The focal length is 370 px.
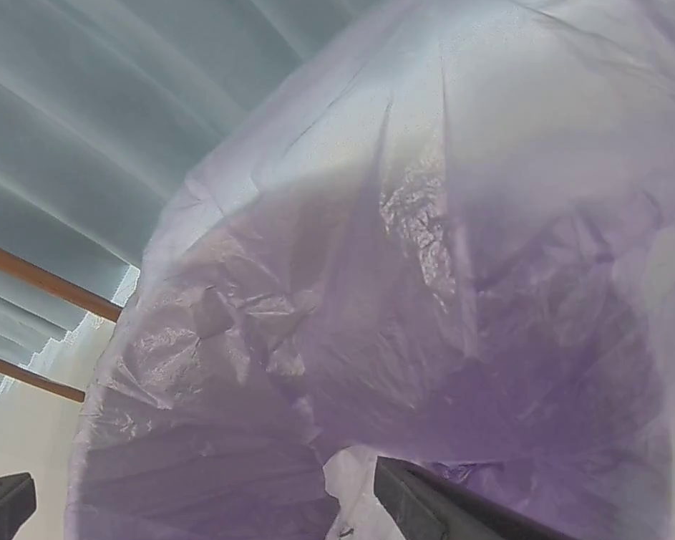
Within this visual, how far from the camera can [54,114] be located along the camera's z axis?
0.43 m

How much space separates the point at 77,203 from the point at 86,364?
405mm

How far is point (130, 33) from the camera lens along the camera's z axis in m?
0.40

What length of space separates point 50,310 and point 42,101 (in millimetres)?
595

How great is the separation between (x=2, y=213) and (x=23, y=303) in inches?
13.15

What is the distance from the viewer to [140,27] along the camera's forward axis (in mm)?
399

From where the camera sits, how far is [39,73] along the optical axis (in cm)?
38.7

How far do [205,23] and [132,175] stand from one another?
0.910 ft

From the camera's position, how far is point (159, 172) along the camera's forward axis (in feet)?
1.88

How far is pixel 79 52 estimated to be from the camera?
0.40m

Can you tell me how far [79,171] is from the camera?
521 millimetres

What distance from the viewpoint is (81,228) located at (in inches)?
23.85

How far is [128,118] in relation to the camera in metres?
0.49

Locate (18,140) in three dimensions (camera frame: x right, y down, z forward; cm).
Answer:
(-50.3, -23.2, 44.6)

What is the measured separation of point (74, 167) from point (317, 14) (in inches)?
17.93

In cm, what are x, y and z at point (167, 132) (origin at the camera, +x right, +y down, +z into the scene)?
(-25.4, -22.3, 52.7)

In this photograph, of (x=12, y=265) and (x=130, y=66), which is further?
(x=130, y=66)

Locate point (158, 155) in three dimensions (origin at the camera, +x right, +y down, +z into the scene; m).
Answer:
(-0.281, -0.195, 0.546)

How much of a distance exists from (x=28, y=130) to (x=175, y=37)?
0.29 meters
